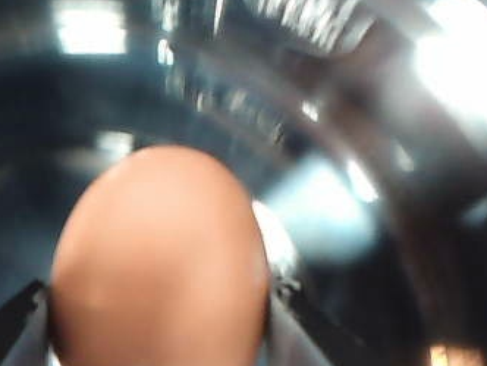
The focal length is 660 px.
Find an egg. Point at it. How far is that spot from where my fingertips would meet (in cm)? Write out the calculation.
Where the fingertips would meet: pixel (166, 296), depth ~ 13.4 cm
Egg: pixel (160, 272), depth ~ 11.4 cm
Ahead = object depth - fingertip depth = 11.4 - 13.4 = -2.0 cm
Right of the fingertips ~ -0.1 cm
Down from the fingertips ~ -0.8 cm
Total distance = sqrt(ahead**2 + right**2 + down**2) = sqrt((-2.0)**2 + (-0.1)**2 + (-0.8)**2) = 2.2 cm
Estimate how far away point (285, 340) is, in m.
0.11
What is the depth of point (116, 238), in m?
0.12
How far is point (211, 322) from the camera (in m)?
0.12
